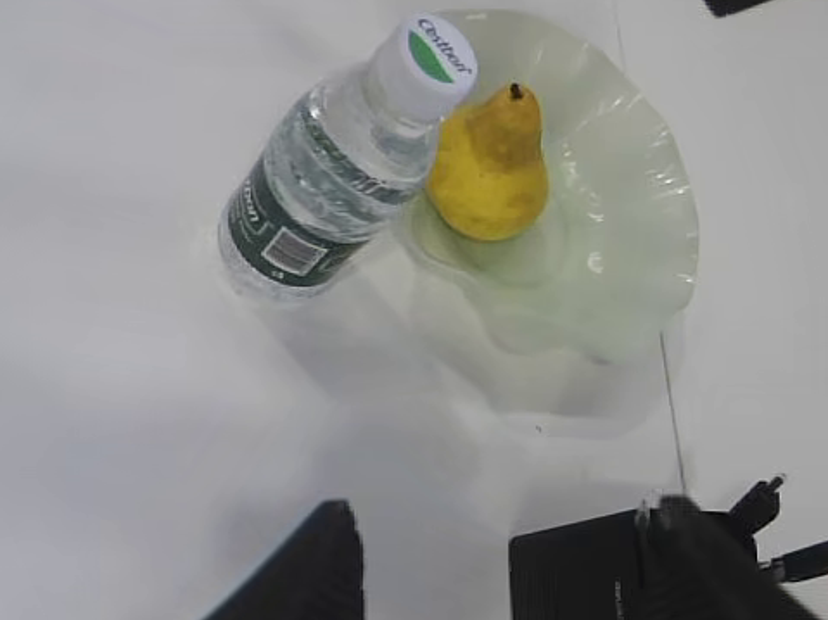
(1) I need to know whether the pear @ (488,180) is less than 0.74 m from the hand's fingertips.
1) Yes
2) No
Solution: 1) Yes
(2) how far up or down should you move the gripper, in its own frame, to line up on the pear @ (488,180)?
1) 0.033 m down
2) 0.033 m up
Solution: 1) 0.033 m down
